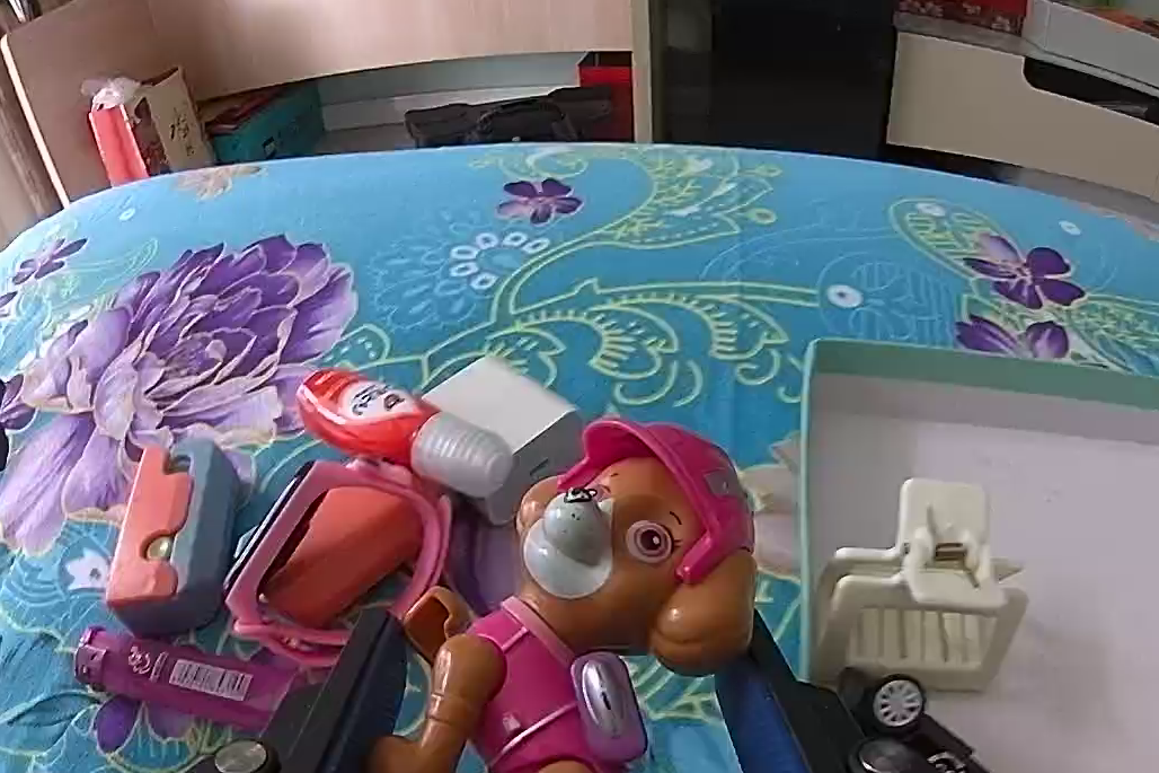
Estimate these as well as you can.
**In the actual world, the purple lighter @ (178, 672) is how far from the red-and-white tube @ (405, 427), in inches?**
3.8 inches.

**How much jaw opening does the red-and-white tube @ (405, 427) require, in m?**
0.020 metres.

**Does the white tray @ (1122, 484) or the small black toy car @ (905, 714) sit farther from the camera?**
The white tray.

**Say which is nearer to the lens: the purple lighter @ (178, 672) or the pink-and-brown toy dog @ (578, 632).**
The pink-and-brown toy dog.

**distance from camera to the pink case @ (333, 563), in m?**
0.186 metres.

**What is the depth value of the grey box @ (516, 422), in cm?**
20.8 centimetres.

